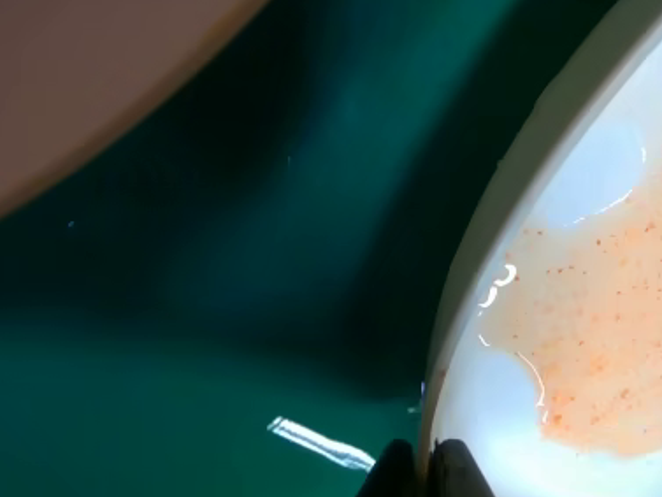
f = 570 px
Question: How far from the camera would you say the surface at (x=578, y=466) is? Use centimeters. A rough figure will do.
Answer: Roughly 12 centimeters from the viewpoint.

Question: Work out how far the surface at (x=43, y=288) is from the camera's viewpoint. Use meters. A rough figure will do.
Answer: Depth: 0.08 meters.

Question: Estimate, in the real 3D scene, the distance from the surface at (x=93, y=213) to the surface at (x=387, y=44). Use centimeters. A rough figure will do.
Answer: I get 4 centimeters.

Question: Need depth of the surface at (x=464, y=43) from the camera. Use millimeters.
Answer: That's 66 millimeters.

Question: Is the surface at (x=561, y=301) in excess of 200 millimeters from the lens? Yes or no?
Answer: no

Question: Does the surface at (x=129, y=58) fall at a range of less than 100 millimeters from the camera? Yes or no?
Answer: yes

